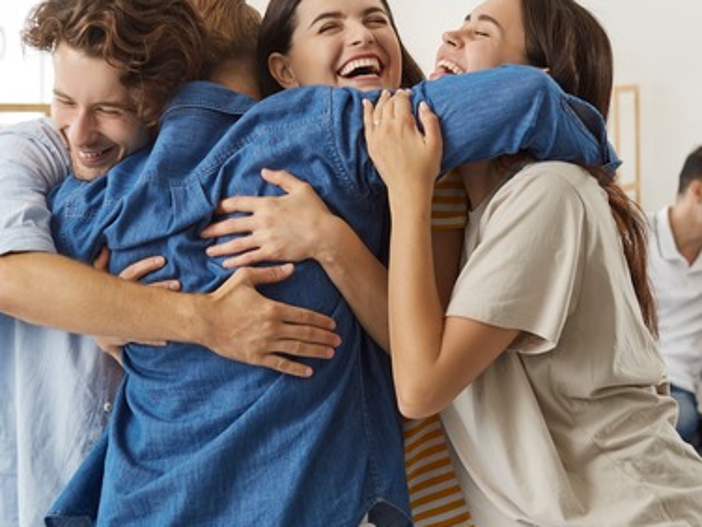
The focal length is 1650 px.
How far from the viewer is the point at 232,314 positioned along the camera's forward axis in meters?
1.49

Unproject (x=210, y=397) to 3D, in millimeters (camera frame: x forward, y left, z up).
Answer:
(1516, 129, -123)

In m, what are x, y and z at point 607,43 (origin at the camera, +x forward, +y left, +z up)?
(1.85, -0.29, 0.25)

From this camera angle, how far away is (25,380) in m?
1.77

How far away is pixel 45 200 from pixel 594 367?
586 mm

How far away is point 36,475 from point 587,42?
0.76 meters

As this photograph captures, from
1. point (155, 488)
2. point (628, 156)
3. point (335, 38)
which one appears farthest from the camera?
point (628, 156)

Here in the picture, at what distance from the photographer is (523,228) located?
156cm

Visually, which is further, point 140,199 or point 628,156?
point 628,156

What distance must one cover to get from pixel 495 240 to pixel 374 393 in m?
0.19

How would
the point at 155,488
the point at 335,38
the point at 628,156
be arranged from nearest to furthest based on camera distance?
the point at 155,488, the point at 335,38, the point at 628,156

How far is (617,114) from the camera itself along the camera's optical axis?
623 centimetres

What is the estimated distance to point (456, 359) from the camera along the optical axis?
5.03ft

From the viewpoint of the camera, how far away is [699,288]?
4.97 m

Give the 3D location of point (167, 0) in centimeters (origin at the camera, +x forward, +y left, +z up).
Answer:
(161, 18, 25)

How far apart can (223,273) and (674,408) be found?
500mm

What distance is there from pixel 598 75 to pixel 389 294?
0.42 m

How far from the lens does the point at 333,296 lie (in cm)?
156

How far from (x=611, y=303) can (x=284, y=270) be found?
0.33 meters

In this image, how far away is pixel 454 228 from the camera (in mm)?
1726

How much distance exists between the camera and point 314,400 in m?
1.50

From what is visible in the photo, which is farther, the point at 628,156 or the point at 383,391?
the point at 628,156
